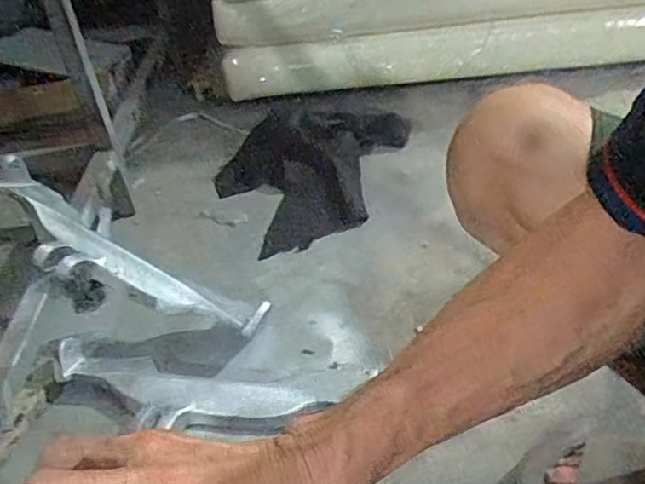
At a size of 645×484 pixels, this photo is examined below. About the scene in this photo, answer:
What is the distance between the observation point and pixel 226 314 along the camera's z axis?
0.787 m

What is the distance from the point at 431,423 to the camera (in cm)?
31.6

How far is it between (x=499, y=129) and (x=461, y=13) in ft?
2.832

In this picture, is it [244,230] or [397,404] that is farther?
[244,230]

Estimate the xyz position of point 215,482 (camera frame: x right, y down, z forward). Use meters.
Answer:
(-0.049, 0.110, 0.281)

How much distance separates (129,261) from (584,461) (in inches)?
22.45

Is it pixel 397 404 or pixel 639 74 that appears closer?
pixel 397 404

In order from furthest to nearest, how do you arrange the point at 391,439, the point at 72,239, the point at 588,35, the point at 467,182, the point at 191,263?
1. the point at 588,35
2. the point at 191,263
3. the point at 72,239
4. the point at 467,182
5. the point at 391,439

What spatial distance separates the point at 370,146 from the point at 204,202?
12.74 inches

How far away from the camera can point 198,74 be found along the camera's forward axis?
144.0 centimetres

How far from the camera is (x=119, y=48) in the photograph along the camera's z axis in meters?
1.317

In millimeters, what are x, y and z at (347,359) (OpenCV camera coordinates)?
(31, 147, 775)

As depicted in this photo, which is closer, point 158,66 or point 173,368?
point 173,368

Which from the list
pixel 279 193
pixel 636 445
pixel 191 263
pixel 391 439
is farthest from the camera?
pixel 279 193

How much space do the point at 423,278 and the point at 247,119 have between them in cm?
56.4

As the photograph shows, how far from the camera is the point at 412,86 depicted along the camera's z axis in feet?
4.298

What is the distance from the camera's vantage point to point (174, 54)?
135.4 centimetres

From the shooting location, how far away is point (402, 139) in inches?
46.92

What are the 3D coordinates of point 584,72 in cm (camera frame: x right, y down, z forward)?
(57.0, -36.9, 135.3)

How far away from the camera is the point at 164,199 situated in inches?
44.36

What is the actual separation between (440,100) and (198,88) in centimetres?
59.7

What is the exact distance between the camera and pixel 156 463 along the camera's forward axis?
27.7 centimetres

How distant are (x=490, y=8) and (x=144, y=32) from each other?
2.340 feet
